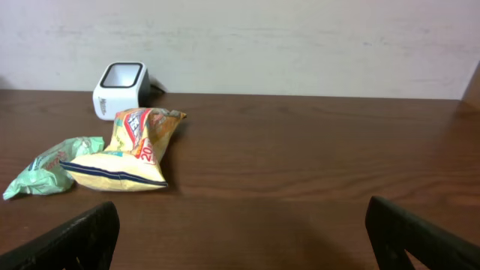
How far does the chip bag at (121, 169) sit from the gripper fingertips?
238 mm
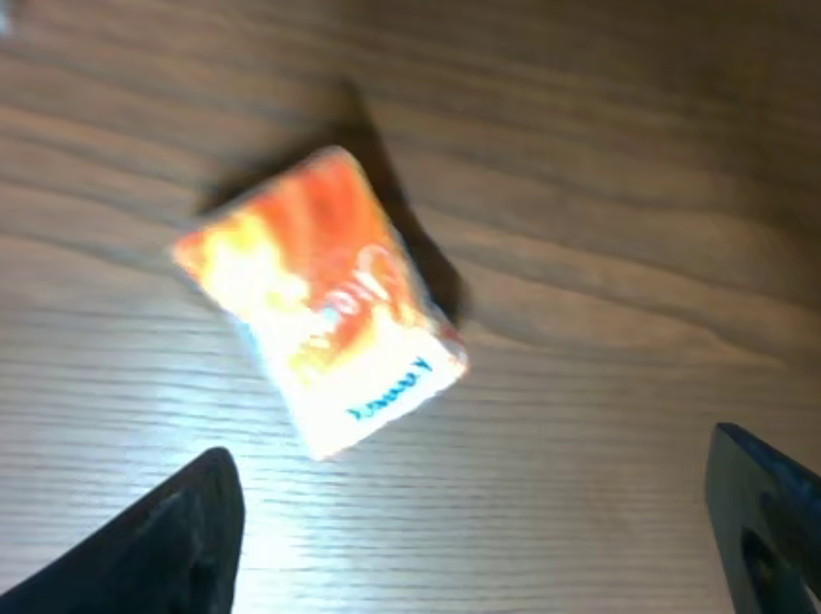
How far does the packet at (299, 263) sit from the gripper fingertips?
79 mm
